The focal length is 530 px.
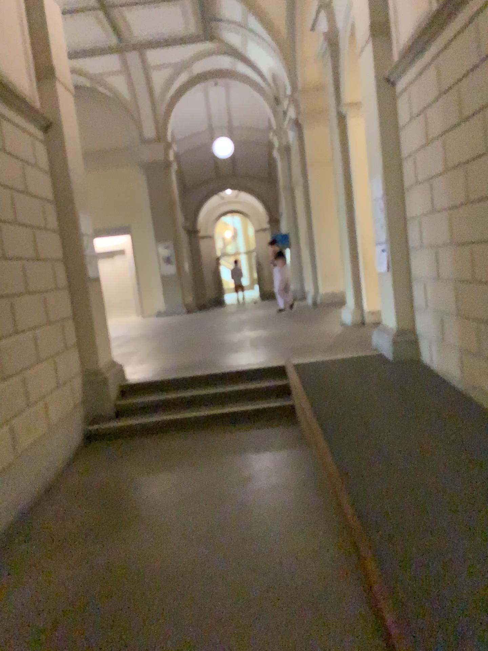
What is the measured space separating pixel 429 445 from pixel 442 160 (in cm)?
216

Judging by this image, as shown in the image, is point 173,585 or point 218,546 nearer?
point 173,585

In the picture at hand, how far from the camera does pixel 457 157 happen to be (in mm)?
3828

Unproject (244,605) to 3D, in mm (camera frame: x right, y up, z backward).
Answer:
(-4, -1244, -2348)

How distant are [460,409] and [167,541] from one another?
2.32 meters

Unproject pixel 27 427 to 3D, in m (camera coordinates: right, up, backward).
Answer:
(-1.59, -0.76, -3.90)

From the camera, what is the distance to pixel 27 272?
14.0 ft

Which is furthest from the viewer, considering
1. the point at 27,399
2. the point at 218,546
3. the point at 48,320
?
the point at 48,320

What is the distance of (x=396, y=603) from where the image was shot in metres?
2.15

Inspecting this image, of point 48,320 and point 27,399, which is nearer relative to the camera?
point 27,399

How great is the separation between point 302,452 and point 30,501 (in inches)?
78.8

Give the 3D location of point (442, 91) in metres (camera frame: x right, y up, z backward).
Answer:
(1.45, 1.71, -3.91)

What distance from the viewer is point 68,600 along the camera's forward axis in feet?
8.36

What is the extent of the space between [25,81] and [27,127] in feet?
1.17

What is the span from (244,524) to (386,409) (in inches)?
63.4

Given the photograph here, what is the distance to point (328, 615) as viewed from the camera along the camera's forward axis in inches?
87.3

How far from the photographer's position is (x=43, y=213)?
4711mm

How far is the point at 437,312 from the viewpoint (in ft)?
15.1

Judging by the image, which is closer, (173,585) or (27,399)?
(173,585)

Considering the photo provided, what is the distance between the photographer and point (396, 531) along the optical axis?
8.54 ft

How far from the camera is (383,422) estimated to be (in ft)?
12.8

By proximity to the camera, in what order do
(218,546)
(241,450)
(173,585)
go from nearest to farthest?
(173,585), (218,546), (241,450)

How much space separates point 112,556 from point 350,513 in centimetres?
132
